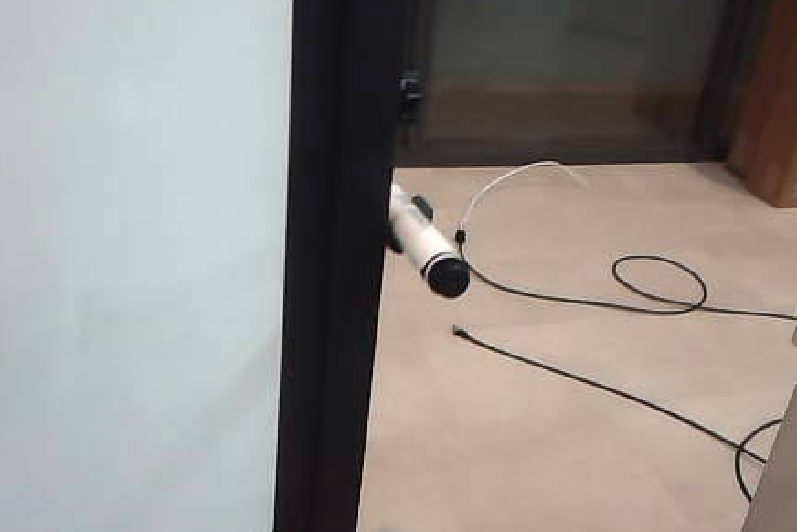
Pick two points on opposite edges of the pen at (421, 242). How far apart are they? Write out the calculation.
True span ≈ 1.6 cm
Edges: (402, 255), (439, 231)
Span in pixels = √((439 - 402)² + (255 - 231)²) = 44 px
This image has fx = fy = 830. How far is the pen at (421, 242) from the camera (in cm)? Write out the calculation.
Distance = focal length × true span / span in pixels = 830 × 1.6 / 44 = 30.2 cm
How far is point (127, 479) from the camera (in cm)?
34.9
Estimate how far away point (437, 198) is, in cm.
238.4
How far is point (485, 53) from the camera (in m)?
2.407
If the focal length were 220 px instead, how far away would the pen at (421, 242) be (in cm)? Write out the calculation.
Distance = focal length × true span / span in pixels = 220 × 1.6 / 44 = 8.0 cm
